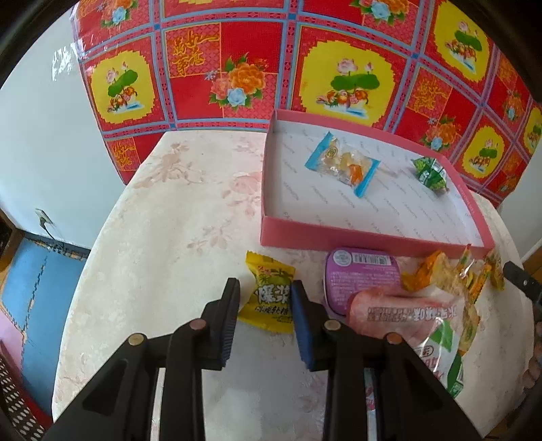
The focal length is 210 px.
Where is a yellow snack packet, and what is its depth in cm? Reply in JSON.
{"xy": [270, 294], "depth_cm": 11.4}
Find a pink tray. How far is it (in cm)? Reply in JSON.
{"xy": [339, 236], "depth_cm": 12.7}
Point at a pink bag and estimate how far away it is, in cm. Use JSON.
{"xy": [417, 319], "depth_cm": 7.4}
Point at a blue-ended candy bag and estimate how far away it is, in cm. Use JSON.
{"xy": [342, 164], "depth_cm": 18.4}
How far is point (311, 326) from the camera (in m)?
0.078
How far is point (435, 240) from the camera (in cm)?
16.0
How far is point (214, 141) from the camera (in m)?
0.222
